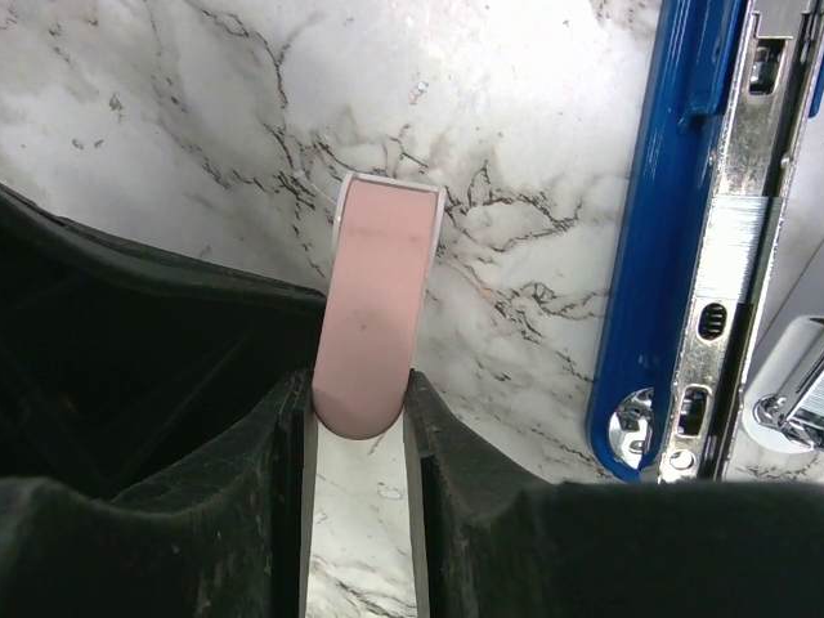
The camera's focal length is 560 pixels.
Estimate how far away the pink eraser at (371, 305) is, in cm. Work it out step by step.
Real size ≈ 6.1 cm
Edge pixels: (346, 437), (396, 180)
Size in the image = √((396 - 346)² + (437 - 180)²) = 262 px
Distance from the camera = focal length · real size / size in the image = 560 · 6.1 / 262 = 13.0 cm
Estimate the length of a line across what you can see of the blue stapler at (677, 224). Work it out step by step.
Real size ≈ 3.6 cm
Edge pixels: (625, 211), (774, 250)
Size in the image = √((774 - 625)² + (250 - 211)²) = 154 px
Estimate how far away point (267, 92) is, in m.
0.163
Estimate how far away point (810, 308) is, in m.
0.139
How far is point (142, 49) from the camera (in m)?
0.167
